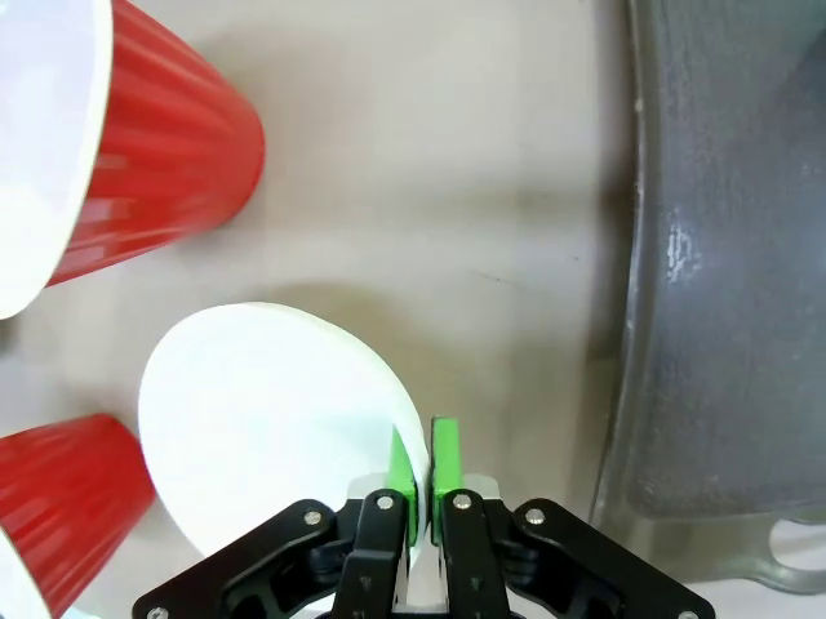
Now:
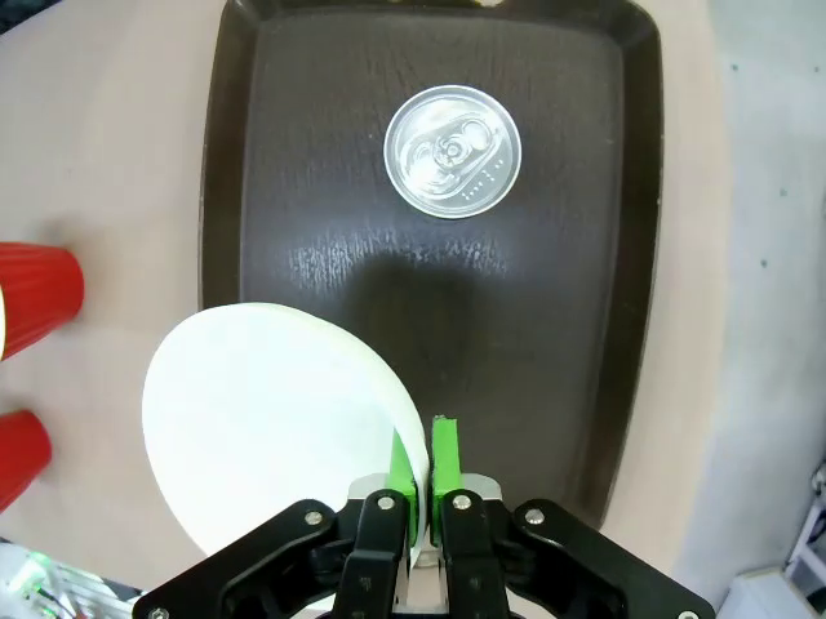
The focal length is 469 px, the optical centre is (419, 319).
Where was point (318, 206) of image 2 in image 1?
[762, 32]
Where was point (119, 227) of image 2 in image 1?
[366, 32]
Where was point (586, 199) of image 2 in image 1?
out of view
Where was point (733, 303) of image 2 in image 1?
out of view
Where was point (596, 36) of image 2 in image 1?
out of view
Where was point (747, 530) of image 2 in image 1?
out of view
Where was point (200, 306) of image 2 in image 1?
[624, 150]
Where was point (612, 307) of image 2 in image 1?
out of view
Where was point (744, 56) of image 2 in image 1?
out of view
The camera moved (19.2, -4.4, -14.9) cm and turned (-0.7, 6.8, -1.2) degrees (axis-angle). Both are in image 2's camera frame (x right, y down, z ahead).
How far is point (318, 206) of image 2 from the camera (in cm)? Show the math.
Match in image 1: (762, 32)
Lens distortion: too large to triangulate
Depth: about 29.1 cm
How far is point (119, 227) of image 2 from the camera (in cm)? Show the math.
Match in image 1: (366, 32)
Lens distortion: too large to triangulate
Depth: about 30.3 cm
